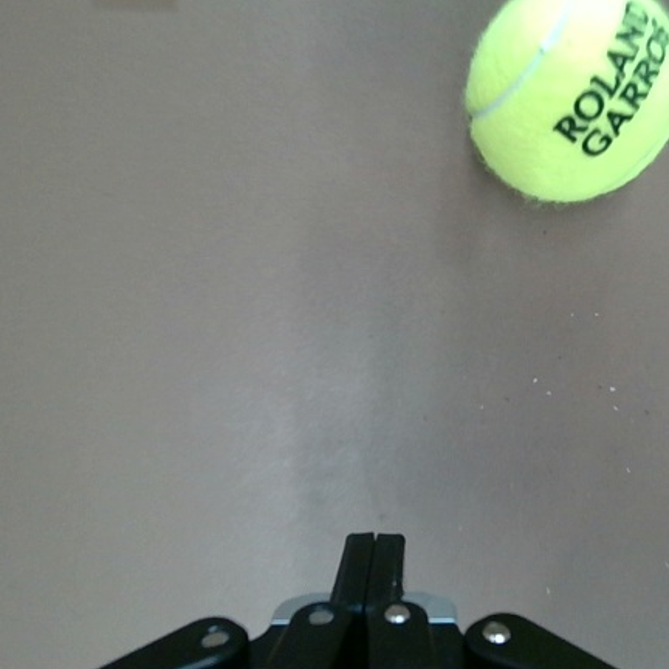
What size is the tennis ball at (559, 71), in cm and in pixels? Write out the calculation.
True size ~ 6.5 cm
Endpoints: (500, 12), (650, 162)
Size in the image = sqrt((650 - 500)**2 + (162 - 12)**2) = 212 px
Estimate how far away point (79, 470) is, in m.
0.294
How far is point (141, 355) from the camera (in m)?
0.268
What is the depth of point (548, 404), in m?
0.279
